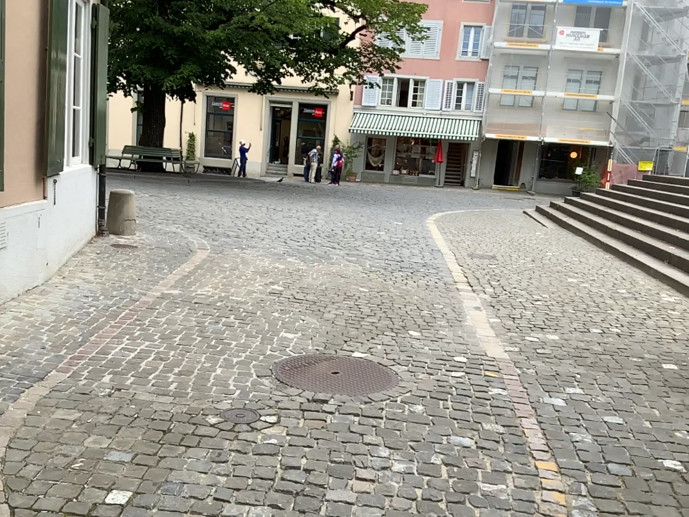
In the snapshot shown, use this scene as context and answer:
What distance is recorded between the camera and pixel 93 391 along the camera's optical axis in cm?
365

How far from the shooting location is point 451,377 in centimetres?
446

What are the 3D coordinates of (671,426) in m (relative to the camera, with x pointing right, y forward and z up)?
(1.67, 3.97, -0.86)

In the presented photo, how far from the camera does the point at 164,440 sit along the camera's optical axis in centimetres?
319

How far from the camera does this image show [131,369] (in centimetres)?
403

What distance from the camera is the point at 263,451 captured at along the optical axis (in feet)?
10.5

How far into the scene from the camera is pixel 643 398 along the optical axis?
14.4 feet

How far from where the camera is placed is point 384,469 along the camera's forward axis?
10.3 feet

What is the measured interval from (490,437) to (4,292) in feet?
10.3

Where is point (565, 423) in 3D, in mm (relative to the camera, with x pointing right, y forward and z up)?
(1119, 3900, -837)

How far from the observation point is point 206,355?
14.5ft

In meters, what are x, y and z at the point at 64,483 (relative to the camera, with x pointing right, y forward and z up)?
(-1.04, 2.74, -0.84)

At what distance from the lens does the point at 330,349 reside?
4.78 m
